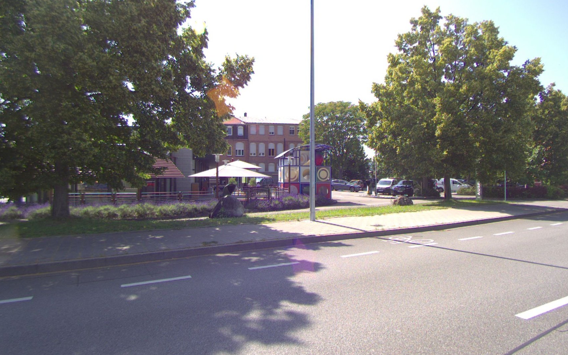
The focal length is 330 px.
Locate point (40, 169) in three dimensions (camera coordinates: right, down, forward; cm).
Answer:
(-691, -22, 908)

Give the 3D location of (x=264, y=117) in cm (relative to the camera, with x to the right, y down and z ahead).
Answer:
(-472, -1346, 7573)

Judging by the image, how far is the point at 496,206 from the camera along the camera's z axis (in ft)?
53.1

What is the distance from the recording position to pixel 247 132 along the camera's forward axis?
71.0m

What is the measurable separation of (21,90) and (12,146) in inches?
101

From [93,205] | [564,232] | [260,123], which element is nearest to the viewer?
[564,232]

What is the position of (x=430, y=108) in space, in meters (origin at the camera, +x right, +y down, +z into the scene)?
(7.82, -3.56, 17.63)

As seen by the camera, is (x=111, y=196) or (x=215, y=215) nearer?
(x=215, y=215)

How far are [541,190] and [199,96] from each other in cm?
2832

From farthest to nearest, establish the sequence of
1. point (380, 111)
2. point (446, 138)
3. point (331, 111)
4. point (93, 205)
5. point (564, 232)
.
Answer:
1. point (331, 111)
2. point (380, 111)
3. point (446, 138)
4. point (93, 205)
5. point (564, 232)

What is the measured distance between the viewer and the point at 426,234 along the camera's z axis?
8805 mm

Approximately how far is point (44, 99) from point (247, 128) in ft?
212

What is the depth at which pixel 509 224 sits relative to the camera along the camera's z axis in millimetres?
11202

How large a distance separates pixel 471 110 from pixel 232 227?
1480 centimetres

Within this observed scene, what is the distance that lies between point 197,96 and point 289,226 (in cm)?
520

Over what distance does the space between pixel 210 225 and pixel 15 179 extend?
5914mm

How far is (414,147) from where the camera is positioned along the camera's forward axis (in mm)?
18536

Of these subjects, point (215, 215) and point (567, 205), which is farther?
point (567, 205)

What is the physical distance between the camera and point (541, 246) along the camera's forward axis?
7.34 metres

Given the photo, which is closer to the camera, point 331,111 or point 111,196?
point 111,196

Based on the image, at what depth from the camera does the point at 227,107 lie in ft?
33.4

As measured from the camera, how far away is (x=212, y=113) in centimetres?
1039

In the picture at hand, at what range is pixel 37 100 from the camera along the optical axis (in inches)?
288
